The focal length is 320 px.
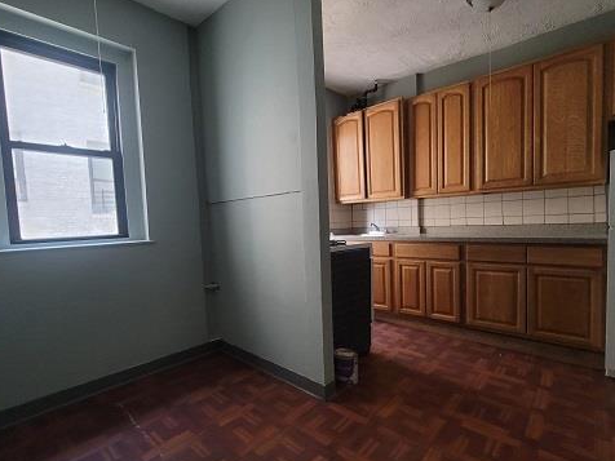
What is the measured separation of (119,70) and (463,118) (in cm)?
294

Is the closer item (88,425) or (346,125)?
(88,425)

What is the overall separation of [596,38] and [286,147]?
276 cm

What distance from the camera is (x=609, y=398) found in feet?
6.31

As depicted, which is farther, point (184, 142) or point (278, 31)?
point (184, 142)

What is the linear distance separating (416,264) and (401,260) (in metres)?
0.16

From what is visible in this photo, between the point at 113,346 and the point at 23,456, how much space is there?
0.73 meters

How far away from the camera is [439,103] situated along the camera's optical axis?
3242mm

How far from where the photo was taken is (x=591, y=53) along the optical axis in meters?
2.53

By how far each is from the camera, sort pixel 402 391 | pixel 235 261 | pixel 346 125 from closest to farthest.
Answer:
1. pixel 402 391
2. pixel 235 261
3. pixel 346 125

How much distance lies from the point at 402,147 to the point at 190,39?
2.25m

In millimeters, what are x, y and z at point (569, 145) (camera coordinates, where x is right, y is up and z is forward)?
(2041, 662, 2650)

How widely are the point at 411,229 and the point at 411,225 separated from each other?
0.05m

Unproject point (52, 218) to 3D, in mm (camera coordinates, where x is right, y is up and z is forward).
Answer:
(-1657, 73, 1967)

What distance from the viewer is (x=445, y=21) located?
2691 millimetres

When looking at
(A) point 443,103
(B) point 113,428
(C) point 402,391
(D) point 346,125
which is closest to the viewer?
(B) point 113,428

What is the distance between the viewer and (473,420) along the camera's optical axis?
1.71 m

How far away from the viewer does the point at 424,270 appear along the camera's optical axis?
3112mm

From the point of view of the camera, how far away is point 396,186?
3522mm

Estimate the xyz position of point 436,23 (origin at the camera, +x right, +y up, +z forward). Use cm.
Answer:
(103, 167, 272)

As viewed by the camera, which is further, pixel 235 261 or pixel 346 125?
pixel 346 125

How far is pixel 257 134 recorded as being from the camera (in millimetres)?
2248

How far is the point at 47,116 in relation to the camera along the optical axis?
1.96 metres
